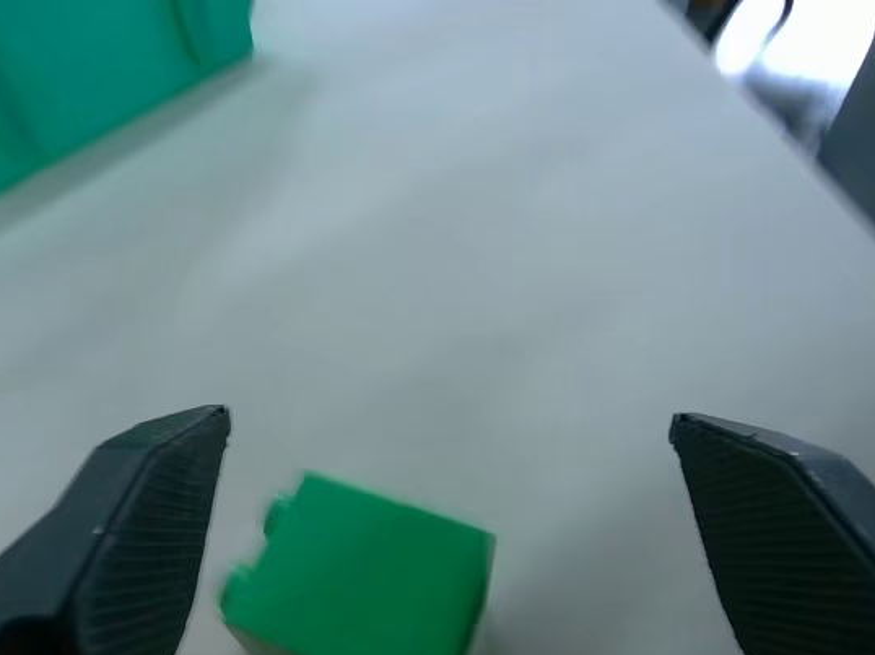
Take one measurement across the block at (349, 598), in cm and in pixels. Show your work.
True size ≈ 4.0 cm
Edge pixels: (250, 564), (471, 641)
Size in pixels = √((471 − 250)² + (641 − 564)²) = 234 px
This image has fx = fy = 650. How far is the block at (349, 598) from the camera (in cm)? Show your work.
Distance from the camera = focal length × true size ÷ size in pixels = 650 × 4.0 ÷ 234 = 11.1 cm
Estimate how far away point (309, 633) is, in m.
0.10
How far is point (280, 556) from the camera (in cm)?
11.3
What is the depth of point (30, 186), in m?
0.27
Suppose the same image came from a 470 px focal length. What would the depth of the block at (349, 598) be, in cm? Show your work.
Distance from the camera = focal length × true size ÷ size in pixels = 470 × 4.0 ÷ 234 = 8.0 cm
